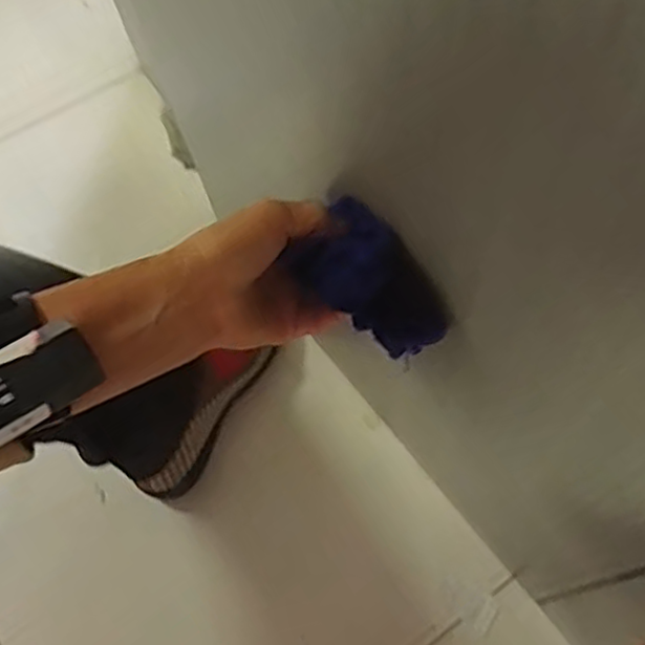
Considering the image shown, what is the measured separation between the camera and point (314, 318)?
0.403 m

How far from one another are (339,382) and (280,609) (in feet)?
0.731

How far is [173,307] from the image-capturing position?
0.355 m

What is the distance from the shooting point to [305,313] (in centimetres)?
40.4

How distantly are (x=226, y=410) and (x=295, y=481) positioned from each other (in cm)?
10.0

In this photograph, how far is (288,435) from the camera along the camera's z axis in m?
0.739

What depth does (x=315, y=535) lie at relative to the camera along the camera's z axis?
701mm

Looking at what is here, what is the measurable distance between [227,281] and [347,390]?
39.8 cm

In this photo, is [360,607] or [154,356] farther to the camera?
[360,607]

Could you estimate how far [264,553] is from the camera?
70.2 centimetres

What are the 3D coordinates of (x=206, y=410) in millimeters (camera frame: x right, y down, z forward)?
(-111, 84, 688)

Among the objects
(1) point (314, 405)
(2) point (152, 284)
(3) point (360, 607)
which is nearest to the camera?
(2) point (152, 284)

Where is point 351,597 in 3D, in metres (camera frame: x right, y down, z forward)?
(0.028, 0.255, 0.672)

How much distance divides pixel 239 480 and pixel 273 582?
10.3cm

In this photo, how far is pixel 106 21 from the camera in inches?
40.85

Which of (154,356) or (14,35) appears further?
(14,35)

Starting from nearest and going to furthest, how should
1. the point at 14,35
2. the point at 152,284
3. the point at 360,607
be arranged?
the point at 152,284
the point at 360,607
the point at 14,35

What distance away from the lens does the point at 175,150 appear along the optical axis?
91.1 centimetres

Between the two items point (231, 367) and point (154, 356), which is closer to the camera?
point (154, 356)

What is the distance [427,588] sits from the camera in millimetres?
666

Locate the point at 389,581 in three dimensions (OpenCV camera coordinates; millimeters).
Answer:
(63, 241, 672)

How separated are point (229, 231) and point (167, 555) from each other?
0.449 metres

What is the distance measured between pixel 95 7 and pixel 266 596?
0.883 meters
